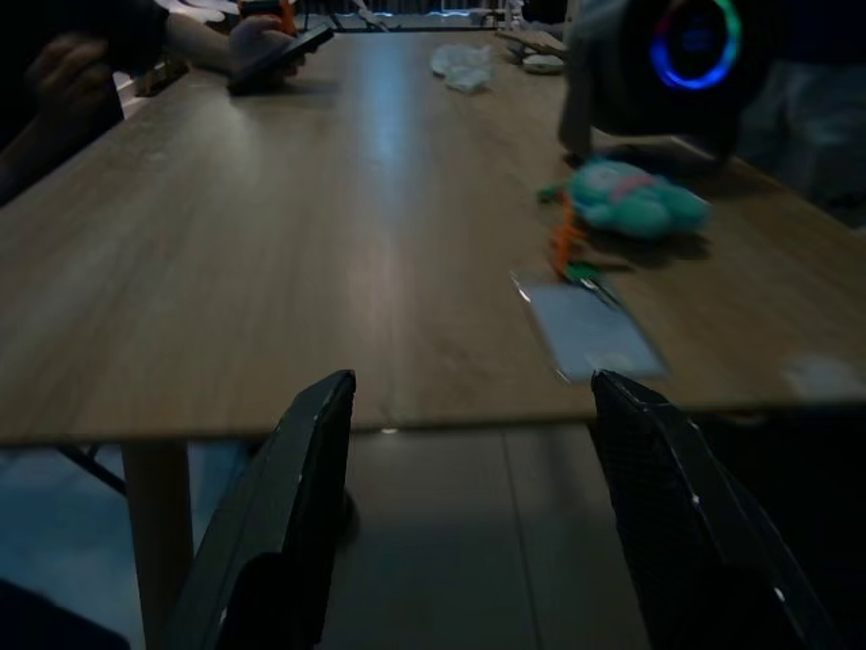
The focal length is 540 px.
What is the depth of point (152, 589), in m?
0.495
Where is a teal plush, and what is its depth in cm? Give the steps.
Pixel: (629, 202)
Endpoints: (569, 185), (706, 219)
Size in the image = √((706 − 569)² + (219 − 185)²) = 141 px
Physical size ≈ 10.3 cm
Distance from the camera = focal length × physical size / size in the image = 540 × 10.3 / 141 = 39.4 cm
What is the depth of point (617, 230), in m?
0.399
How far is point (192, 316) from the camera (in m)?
0.337
